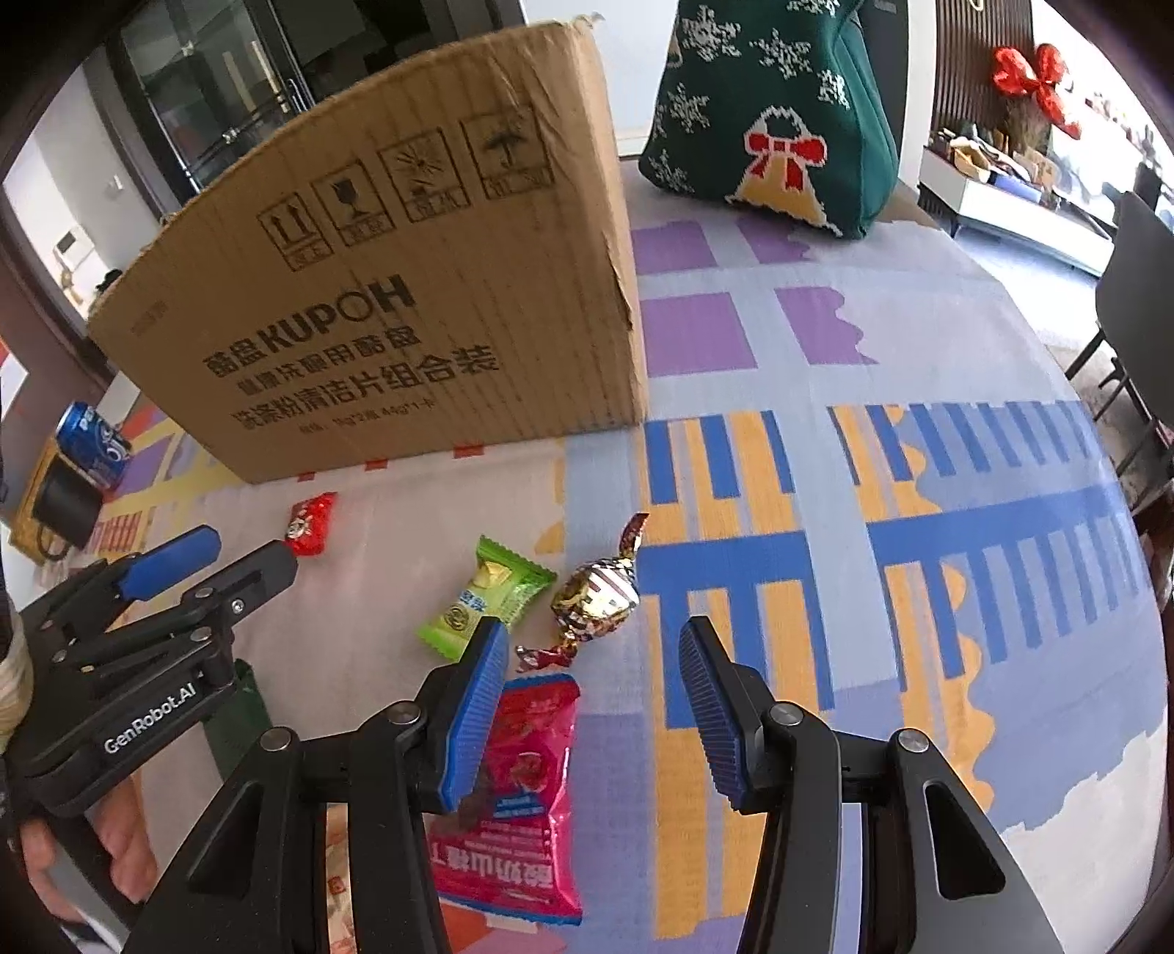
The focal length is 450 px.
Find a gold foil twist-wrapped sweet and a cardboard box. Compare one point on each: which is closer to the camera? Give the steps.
Gold foil twist-wrapped sweet: pixel (596, 597), depth ≈ 13.3 cm
Cardboard box: pixel (413, 273), depth ≈ 10.8 cm
Depths: 10.8 < 13.3
Closer to the camera: cardboard box
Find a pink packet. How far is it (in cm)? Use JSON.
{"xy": [499, 853], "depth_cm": 10.1}
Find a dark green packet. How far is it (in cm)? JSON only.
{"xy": [238, 717], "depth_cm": 13.9}
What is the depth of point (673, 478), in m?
0.170
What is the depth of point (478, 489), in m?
0.183
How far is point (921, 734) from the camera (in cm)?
6.1
